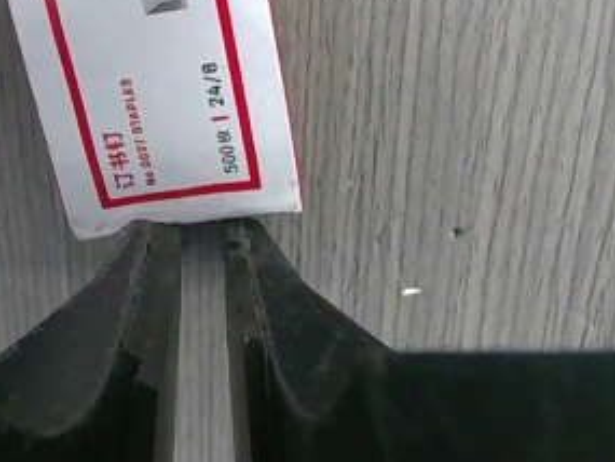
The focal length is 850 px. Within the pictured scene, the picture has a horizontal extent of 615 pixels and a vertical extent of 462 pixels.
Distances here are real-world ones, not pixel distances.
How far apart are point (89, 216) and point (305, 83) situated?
42 mm

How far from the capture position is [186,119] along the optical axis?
12.9 centimetres

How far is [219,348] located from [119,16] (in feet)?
0.23

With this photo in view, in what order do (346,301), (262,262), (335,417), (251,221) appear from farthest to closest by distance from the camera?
(346,301), (251,221), (262,262), (335,417)

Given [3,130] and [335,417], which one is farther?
[3,130]

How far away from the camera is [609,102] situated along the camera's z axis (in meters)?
0.14

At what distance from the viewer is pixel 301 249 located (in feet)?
0.51

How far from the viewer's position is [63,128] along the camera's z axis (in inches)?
5.09

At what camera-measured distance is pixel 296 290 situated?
0.11 metres

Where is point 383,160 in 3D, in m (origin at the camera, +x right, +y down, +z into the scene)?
(0.013, -0.012, 0.147)

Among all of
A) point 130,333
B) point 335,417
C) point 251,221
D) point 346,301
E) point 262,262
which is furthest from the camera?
point 346,301

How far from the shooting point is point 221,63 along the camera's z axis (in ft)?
0.41

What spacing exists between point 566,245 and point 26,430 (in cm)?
13.0

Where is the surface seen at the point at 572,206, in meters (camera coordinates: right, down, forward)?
(0.046, -0.005, 0.152)

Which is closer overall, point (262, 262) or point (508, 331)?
point (262, 262)

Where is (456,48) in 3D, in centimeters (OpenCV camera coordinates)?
(2.4, -2.9, 13.7)

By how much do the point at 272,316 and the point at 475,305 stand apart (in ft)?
0.24

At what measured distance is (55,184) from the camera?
5.77 inches

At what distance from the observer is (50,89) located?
0.13 meters

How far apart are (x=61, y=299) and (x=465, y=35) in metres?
0.09

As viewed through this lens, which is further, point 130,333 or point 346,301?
point 346,301

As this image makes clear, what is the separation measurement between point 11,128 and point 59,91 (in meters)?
0.02

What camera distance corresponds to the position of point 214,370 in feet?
0.55
